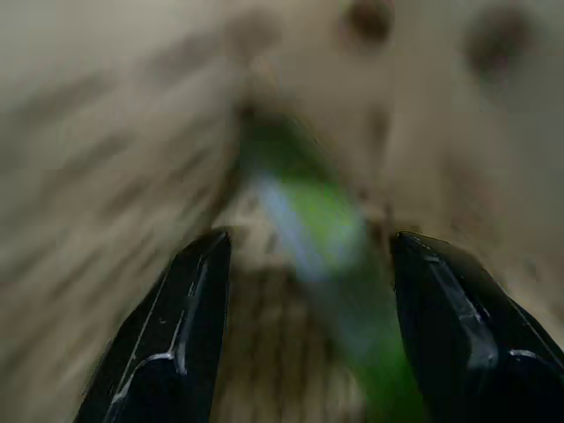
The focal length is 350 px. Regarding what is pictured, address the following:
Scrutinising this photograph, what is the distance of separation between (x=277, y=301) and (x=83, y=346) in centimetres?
5.7

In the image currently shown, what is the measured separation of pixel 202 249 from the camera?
0.09m

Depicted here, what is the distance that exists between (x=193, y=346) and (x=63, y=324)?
0.103ft

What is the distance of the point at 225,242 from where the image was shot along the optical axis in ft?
0.33

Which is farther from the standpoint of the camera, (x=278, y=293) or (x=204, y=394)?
(x=278, y=293)

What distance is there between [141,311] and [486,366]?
0.06 meters

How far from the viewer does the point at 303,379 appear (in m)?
0.12

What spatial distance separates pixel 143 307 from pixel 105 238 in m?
0.02

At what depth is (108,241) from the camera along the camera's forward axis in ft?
0.26

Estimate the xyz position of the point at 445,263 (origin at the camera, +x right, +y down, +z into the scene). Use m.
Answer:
(0.037, 0.012, 0.076)

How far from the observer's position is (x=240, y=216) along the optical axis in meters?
0.11

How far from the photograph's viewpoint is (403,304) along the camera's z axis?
9.0 cm

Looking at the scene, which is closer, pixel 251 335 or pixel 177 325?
pixel 177 325

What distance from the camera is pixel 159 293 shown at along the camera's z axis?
71mm

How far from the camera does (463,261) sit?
77 millimetres

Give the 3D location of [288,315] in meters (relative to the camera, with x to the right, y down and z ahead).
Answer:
(0.004, 0.035, 0.115)

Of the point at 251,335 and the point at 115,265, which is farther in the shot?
the point at 251,335

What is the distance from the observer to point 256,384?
0.11 metres

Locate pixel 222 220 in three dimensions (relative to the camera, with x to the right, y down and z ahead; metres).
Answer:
(-0.016, 0.003, 0.105)

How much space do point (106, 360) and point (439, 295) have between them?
0.214ft
